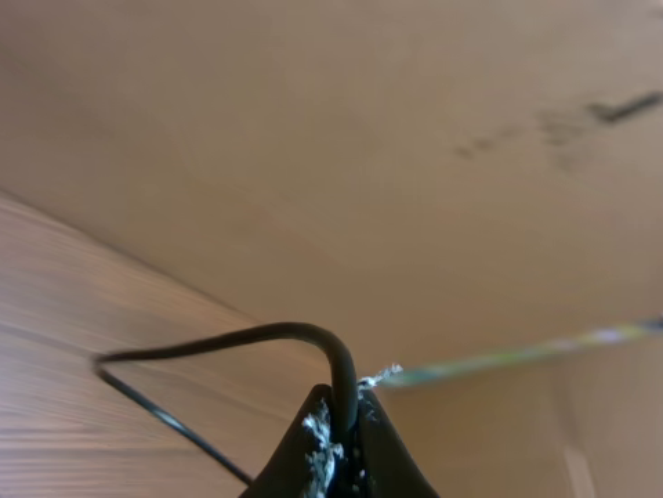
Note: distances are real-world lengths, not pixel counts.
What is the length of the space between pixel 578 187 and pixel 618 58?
0.607 feet

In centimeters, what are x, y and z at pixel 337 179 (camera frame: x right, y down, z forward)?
(0.8, -9.1, 58.9)

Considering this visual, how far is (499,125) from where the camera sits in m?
0.510

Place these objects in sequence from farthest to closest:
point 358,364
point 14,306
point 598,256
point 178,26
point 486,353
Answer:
point 358,364
point 486,353
point 598,256
point 14,306
point 178,26

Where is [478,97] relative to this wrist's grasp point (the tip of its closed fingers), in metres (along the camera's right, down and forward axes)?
(0.158, -0.199, 0.388)

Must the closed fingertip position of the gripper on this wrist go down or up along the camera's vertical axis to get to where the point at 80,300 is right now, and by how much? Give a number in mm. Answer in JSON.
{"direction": "down", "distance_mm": 38}

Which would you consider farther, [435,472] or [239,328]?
[435,472]

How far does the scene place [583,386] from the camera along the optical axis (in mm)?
926

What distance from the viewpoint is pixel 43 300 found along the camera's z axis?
0.592 metres

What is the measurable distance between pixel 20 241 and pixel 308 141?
0.399 m

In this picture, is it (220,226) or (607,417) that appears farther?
(607,417)

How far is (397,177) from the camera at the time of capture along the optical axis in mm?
583

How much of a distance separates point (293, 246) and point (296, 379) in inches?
14.45

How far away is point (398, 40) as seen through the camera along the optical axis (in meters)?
0.436

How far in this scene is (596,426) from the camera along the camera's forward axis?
0.879 metres

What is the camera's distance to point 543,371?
3.249 feet

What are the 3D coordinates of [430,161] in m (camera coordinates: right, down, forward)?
(0.124, -0.110, 0.559)

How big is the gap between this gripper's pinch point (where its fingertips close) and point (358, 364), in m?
1.051

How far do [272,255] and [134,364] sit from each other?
0.258 metres

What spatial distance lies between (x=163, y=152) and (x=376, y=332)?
58.7 cm

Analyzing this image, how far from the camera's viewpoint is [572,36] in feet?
1.390

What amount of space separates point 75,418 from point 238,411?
281mm

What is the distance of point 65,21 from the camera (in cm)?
42.1

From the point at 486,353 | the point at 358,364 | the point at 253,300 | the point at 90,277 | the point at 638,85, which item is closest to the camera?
the point at 638,85

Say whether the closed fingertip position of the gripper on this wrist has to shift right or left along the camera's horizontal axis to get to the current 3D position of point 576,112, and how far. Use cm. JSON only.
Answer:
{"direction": "right", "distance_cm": 27.3}

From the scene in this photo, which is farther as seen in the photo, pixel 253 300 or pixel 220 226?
pixel 253 300

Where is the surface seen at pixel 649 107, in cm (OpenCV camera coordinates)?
(35.3, -15.7, 47.9)
